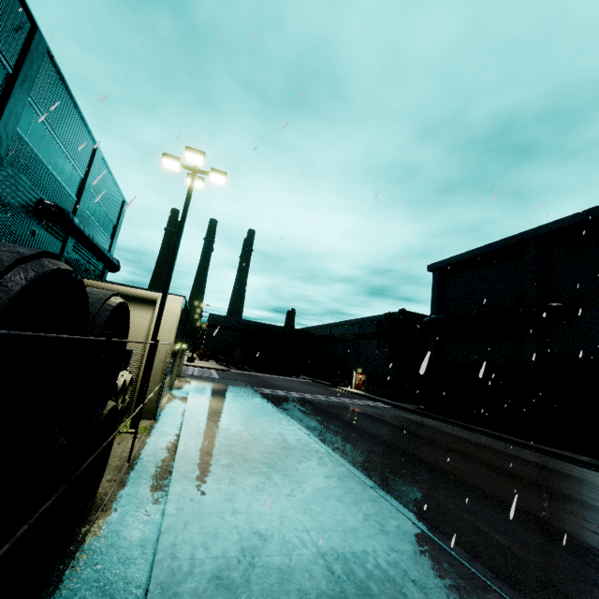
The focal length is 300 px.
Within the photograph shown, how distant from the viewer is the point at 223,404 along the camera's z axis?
16578mm

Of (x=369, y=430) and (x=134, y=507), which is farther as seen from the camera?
(x=369, y=430)

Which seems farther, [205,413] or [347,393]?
[347,393]

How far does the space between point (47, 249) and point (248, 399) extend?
1484cm

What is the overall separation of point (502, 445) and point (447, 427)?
4353mm

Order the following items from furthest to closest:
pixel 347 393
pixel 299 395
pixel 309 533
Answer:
pixel 347 393, pixel 299 395, pixel 309 533

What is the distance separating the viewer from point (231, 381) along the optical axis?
2980 centimetres

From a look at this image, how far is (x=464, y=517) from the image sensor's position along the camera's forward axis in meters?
7.66

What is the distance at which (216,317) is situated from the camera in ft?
236

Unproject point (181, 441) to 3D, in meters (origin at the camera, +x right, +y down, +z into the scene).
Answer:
(-3.70, 4.43, 9.37)

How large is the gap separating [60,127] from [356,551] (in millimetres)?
22015

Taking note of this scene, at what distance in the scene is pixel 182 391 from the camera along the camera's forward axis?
20094 millimetres

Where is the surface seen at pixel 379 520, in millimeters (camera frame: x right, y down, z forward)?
(1668, 4613, 6242)

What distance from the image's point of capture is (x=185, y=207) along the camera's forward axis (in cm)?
1158

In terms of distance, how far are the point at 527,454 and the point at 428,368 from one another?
14.4 m

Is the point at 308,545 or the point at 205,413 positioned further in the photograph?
the point at 205,413

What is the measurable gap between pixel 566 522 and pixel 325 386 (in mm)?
39524

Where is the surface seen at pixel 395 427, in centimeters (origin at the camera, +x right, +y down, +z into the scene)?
(621, 826, 1938)

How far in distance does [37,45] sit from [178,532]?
62.4 ft

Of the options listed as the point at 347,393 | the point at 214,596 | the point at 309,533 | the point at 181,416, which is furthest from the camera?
the point at 347,393

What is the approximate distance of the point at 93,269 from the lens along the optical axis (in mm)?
24172

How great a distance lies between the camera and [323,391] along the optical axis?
36812 mm

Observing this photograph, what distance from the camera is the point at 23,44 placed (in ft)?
40.3
